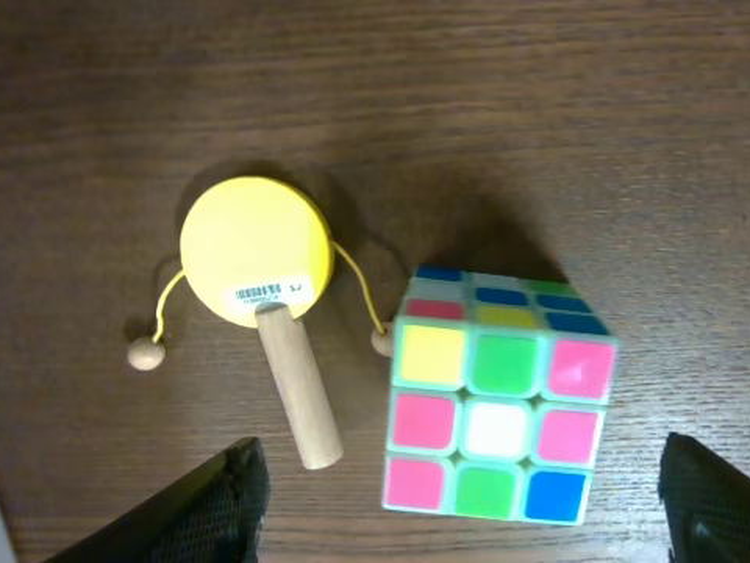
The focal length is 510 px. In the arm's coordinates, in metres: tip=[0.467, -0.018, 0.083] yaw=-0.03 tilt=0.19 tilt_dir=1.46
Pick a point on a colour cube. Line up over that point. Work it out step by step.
Colour cube: at (503, 366)
Going straight down, the gripper lands at: (449, 384)
Error right in the image ≈ 0.014 m
Error up in the image ≈ 0.004 m
Image right, in the arm's axes = (cos(yaw), sin(yaw)) = (cos(-0.03), sin(-0.03)) = (1.000, -0.030)
Image up, in the arm's axes = (-sin(yaw), cos(yaw)) = (0.030, 1.000)
Move = error right · image right + error up · image up = 0.014 · (1.000, -0.030) + 0.004 · (0.030, 1.000) = (0.014, 0.004) m
Goal = tip + move = (0.467, -0.018) + (0.014, 0.004) = (0.481, -0.014) m
Distance to move = √(0.014² + 0.004²) = 0.015 m
Lined up to begin with (within 0.02 m)? 0.015 < 0.02, so yes
